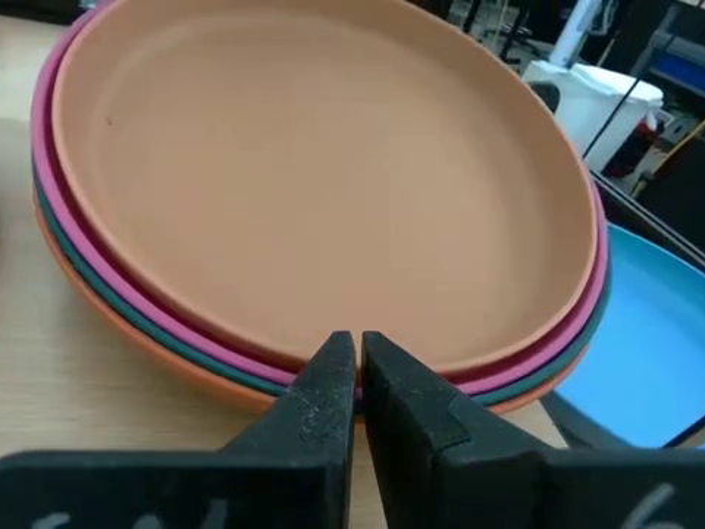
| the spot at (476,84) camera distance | 23 centimeters |
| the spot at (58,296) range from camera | 15 centimeters |
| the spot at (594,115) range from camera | 231 centimeters |
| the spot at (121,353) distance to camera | 14 centimeters |
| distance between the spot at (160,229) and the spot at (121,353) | 4 centimeters |
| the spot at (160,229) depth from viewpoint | 15 centimeters |
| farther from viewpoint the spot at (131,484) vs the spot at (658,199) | The spot at (658,199) |
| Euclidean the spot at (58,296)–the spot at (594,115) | 259 centimeters |
